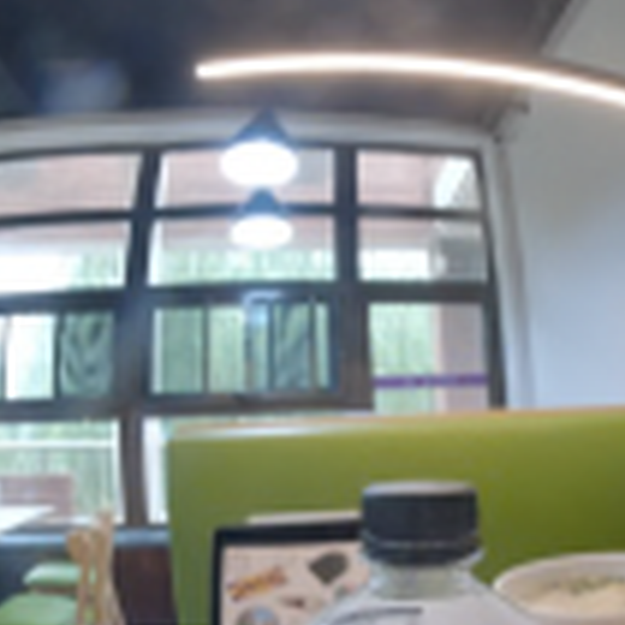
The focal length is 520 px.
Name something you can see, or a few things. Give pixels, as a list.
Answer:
- white bowl [604,604]

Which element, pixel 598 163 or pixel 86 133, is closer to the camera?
pixel 598 163

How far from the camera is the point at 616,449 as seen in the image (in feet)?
3.67

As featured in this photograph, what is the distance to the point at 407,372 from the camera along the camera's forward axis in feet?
10.01

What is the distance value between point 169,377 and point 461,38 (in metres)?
2.54

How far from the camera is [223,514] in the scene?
1177mm

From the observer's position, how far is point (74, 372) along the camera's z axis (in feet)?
9.29

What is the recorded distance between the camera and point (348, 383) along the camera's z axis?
2999 millimetres

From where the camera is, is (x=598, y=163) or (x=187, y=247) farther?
(x=187, y=247)

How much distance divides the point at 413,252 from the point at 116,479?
2.25 metres

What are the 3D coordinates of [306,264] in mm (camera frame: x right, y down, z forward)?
(-44, -293, 3166)

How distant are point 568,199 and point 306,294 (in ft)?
5.15

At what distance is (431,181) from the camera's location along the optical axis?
133.79 inches

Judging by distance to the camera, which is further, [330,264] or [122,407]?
[330,264]

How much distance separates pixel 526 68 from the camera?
3.616 feet

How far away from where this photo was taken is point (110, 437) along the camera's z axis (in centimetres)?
278.7

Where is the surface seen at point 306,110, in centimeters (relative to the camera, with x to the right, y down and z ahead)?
(-9.4, -134.0, 324.2)

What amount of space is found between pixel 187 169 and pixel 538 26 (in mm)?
2204
